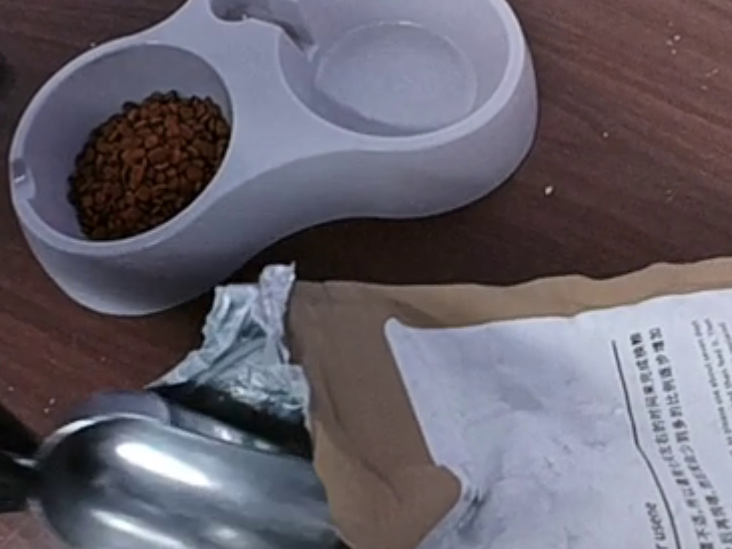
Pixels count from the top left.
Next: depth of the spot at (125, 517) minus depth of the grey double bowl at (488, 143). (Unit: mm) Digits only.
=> -159
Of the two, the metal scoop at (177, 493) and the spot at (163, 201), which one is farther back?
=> spot at (163, 201)
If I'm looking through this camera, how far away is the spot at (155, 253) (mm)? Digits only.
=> 316
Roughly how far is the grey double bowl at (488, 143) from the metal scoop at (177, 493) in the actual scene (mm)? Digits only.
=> 233
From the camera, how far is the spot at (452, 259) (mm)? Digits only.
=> 355
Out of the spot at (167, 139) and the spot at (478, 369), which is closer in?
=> spot at (478, 369)
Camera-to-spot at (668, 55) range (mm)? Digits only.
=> 394
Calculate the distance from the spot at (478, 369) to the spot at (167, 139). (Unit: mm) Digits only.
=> 260
